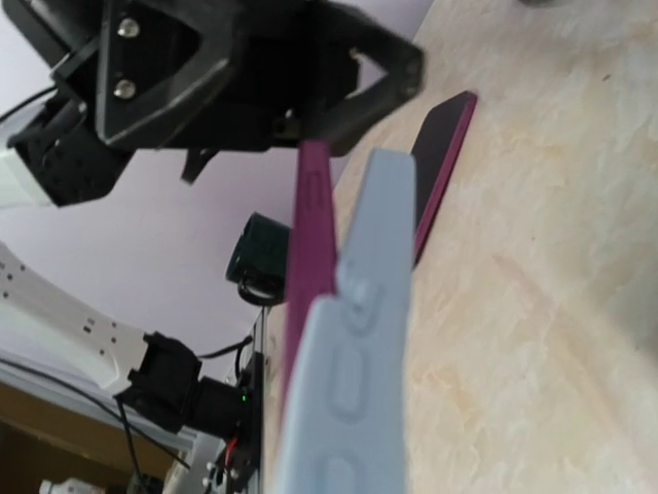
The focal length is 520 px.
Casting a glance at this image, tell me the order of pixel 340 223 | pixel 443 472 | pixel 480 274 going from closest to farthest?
pixel 443 472, pixel 480 274, pixel 340 223

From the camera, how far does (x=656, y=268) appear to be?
166 millimetres

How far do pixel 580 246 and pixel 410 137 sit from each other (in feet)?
0.94

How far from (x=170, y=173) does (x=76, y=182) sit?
1.284 ft

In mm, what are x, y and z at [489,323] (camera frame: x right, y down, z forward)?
(81, 37, 248)

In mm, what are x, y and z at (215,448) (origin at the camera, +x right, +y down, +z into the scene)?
(-148, 274, 683)

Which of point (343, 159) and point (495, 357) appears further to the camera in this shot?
point (343, 159)

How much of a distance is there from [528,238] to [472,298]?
0.152 ft

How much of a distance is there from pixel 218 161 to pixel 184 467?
1.684 feet

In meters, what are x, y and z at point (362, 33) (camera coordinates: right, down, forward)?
(0.014, -0.079, 0.187)

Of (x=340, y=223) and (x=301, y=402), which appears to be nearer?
(x=301, y=402)

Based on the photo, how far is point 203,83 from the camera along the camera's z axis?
0.456ft

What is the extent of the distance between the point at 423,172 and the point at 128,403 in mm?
385

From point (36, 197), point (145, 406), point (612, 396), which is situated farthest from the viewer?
point (145, 406)

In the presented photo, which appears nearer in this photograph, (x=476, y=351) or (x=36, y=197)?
(x=476, y=351)

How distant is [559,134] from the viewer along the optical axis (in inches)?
9.96

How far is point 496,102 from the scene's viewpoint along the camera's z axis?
13.21 inches

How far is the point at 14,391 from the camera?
1.52 meters

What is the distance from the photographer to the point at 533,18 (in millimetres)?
329

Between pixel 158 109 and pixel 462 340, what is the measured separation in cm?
18.8

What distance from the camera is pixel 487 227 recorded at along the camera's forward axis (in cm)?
28.6

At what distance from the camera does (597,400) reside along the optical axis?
0.549 feet

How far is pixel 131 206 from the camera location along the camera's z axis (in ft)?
2.31
